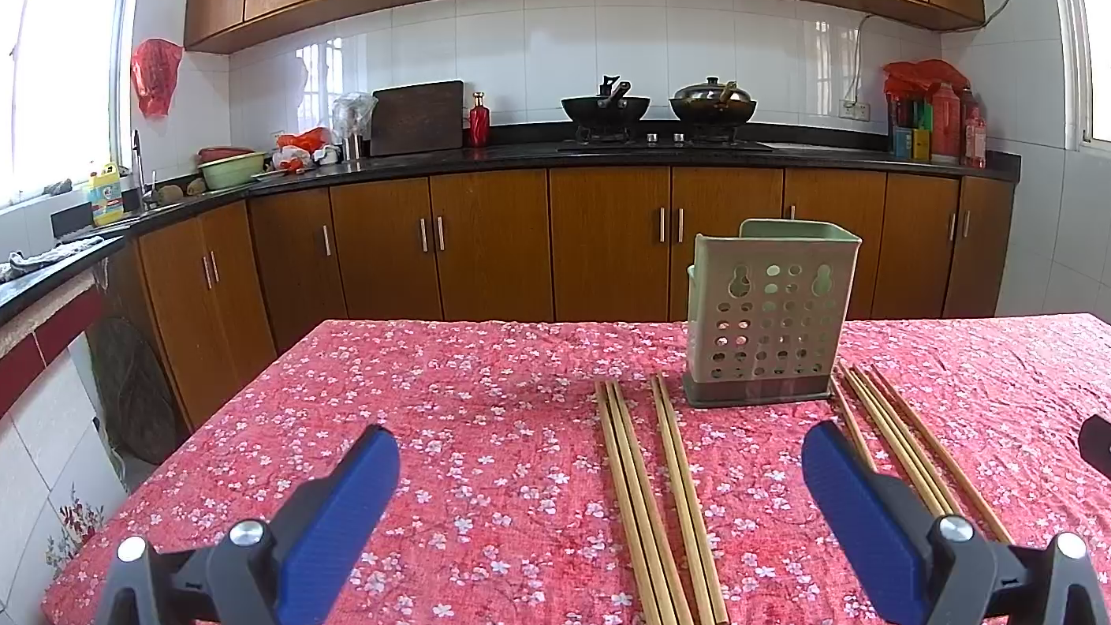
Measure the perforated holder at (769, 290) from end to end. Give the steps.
True span ≈ 15.8 cm
Opposite edges: (767, 403), (776, 219)
Span in the image = √((776 − 767)² + (403 − 219)²) = 184 px
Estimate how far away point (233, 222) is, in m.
1.357
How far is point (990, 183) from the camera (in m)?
1.480
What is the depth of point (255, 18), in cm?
136.8
